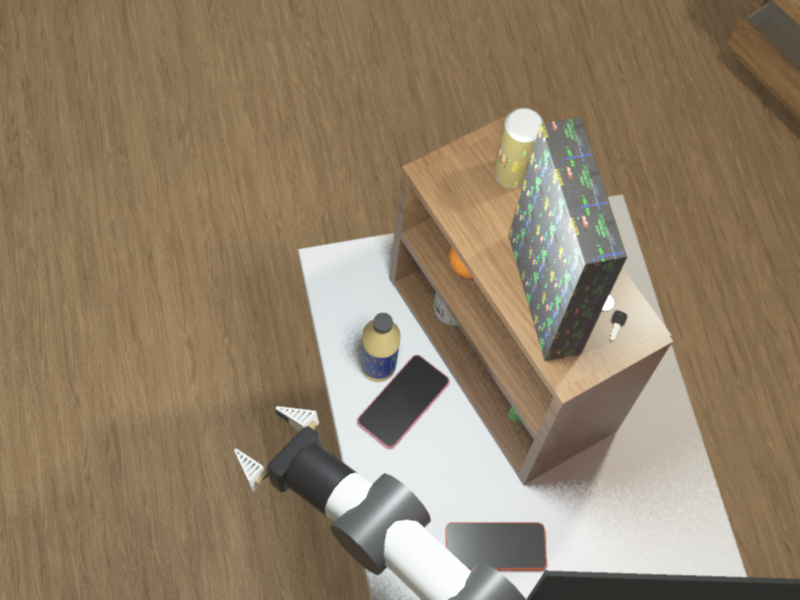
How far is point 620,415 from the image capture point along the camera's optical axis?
2.095 m

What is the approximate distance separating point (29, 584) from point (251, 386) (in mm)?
614

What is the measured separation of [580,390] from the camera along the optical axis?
1.817 metres

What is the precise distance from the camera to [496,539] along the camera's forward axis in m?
2.096

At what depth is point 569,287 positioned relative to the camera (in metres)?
1.643

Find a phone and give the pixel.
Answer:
[403,401]

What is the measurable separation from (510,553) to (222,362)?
1089mm

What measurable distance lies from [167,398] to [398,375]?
903 millimetres

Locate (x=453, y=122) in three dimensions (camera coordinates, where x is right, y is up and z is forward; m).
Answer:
(0.129, 0.428, 3.282)

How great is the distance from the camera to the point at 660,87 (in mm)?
3361

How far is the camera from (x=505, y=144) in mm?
1853

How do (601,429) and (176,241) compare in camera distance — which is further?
(176,241)

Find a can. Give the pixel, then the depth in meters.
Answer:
[516,146], 1.837 meters

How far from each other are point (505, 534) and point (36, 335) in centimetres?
133.9

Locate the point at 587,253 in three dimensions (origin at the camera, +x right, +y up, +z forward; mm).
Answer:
(216, 54, 1570)

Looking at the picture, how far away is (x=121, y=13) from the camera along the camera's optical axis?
3357mm

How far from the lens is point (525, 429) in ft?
7.102

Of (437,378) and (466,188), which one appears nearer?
(466,188)

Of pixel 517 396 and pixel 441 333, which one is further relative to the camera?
pixel 441 333
